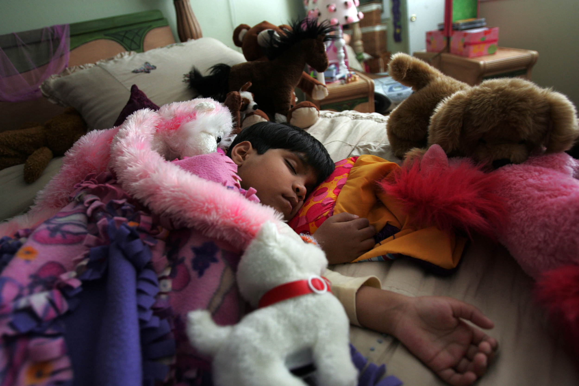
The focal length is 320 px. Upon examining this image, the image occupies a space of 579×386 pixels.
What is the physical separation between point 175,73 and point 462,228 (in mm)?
1422

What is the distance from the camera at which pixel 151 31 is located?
74.0 inches

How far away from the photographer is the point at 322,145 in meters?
1.08

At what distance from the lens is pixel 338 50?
2121mm

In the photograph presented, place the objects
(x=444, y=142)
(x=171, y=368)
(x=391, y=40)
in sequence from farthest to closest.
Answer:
(x=391, y=40) → (x=444, y=142) → (x=171, y=368)

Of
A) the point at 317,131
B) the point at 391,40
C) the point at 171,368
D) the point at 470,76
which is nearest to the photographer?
the point at 171,368

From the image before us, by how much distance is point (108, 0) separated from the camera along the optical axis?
5.98 feet

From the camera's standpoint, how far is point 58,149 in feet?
4.29

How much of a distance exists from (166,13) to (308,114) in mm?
1270

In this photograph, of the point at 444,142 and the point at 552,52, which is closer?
the point at 444,142

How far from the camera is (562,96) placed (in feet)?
2.22

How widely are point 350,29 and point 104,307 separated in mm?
2941

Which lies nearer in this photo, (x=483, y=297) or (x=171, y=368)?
(x=171, y=368)

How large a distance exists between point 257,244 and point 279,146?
50 cm

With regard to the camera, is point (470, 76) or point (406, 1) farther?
point (406, 1)

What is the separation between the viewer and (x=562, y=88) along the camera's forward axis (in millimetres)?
2172

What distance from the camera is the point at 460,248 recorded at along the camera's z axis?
0.71 meters

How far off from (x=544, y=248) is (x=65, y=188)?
102cm

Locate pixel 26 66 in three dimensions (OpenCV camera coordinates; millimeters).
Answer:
(-1262, -608, 1547)

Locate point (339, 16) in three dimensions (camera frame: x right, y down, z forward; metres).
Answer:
(0.31, -1.10, 2.01)

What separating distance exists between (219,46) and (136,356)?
5.59 feet

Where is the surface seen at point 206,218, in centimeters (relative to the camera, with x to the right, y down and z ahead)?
(-14, 4, 54)

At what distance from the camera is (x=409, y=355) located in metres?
0.53
